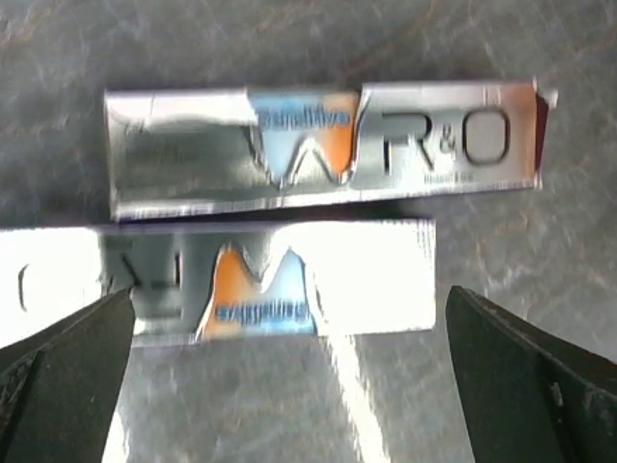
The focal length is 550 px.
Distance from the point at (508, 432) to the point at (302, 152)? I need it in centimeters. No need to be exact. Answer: About 14 cm.
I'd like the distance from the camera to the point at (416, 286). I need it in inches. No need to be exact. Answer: Estimated at 10 in.
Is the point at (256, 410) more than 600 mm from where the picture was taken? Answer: no
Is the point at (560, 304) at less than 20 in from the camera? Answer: yes
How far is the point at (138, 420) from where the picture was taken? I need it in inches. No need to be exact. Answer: 10 in from the camera.
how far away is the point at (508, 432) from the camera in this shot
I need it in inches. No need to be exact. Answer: Approximately 4 in.
